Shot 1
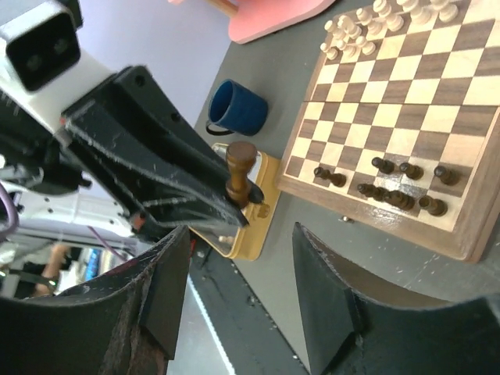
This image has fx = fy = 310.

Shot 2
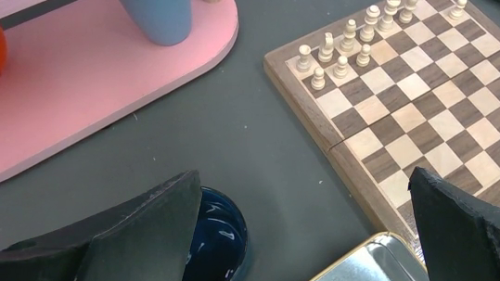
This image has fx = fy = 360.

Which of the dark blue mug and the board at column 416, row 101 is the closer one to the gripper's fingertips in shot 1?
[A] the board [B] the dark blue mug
[A]

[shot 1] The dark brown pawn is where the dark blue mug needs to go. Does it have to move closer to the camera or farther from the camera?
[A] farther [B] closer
[B]

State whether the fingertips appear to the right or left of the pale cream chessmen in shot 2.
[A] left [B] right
[A]

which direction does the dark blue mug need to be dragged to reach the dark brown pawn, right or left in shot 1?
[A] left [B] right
[B]

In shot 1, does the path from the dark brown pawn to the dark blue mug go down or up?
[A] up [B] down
[A]

